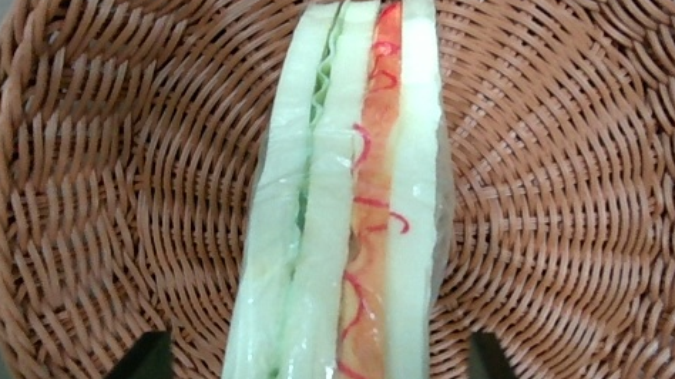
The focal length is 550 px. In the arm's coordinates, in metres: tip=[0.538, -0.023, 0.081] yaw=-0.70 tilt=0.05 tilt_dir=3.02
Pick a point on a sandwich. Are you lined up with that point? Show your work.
Sandwich: pixel (342, 245)
Going straight down, the gripper lands at: (324, 345)
Gap right in the image ≈ 0.007 m
Gap up in the image ≈ 0.036 m
Image right, in the arm's axes = (cos(yaw), sin(yaw)) = (cos(-0.70), sin(-0.70)) = (0.765, -0.644)
Image up, in the arm's axes = (-sin(yaw), cos(yaw)) = (0.644, 0.765)
Move = gap right · image right + gap up · image up = 0.007 · (0.765, -0.644) + 0.036 · (0.644, 0.765) = (0.029, 0.023) m
New position = tip + move = (0.538, -0.023) + (0.029, 0.023) = (0.567, 0.000) m
Length of the move = √(0.029² + 0.023²) = 0.037 m
Lined up (within 0.02 m)? 0.037 ≥ 0.02, so no
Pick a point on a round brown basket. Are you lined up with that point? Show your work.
Round brown basket: pixel (648, 147)
Going straight down, the gripper lands at: (324, 345)
Gap right in the image ≈ 0.121 m
Gap up in the image ≈ 0.047 m
Image right, in the arm's axes = (cos(yaw), sin(yaw)) = (cos(-0.70), sin(-0.70)) = (0.765, -0.644)
Image up, in the arm's axes = (-sin(yaw), cos(yaw)) = (0.644, 0.765)
Move = gap right · image right + gap up · image up = 0.121 · (0.765, -0.644) + 0.047 · (0.644, 0.765) = (0.123, -0.042) m
New position = tip + move = (0.538, -0.023) + (0.123, -0.042) = (0.661, -0.065) m
Length of the move = √(0.123² + (-0.042)²) = 0.130 m
Lined up (within 0.02 m)? 0.130 ≥ 0.02, so no
